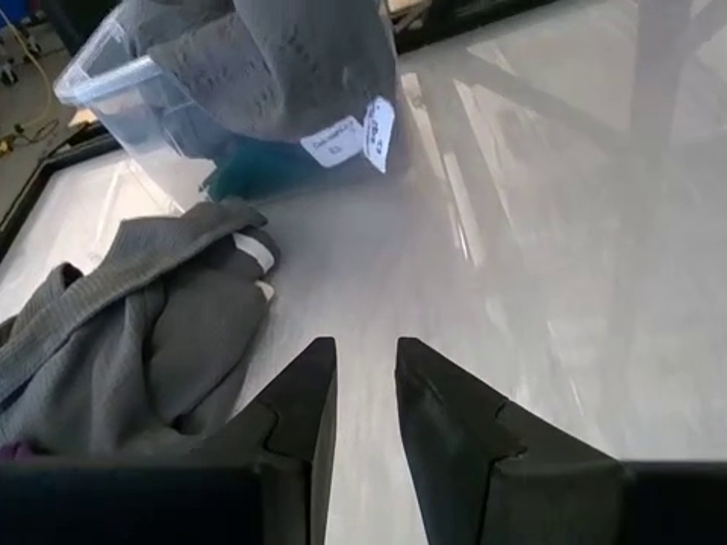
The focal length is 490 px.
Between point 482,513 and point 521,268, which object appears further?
point 521,268

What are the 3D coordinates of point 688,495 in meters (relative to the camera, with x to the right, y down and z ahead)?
(0.024, 0.016, 0.037)

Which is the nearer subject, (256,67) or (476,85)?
(256,67)

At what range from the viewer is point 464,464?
0.068 m

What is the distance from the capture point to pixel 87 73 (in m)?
0.353

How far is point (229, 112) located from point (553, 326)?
236 mm

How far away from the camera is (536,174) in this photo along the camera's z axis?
35.3 cm

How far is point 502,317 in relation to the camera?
288 millimetres

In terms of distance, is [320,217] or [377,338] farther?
[320,217]

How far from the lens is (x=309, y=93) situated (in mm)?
297

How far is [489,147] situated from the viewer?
1.265 feet

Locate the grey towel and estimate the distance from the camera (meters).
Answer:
[126,333], 0.289 meters

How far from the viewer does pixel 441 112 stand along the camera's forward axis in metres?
0.435

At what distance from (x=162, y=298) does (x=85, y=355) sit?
0.057 meters

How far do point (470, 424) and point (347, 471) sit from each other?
0.204m

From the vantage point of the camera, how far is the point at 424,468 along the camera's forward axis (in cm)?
8.3

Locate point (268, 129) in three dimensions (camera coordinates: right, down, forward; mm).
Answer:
(-62, -93, 315)

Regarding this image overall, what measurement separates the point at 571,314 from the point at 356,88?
0.183 m
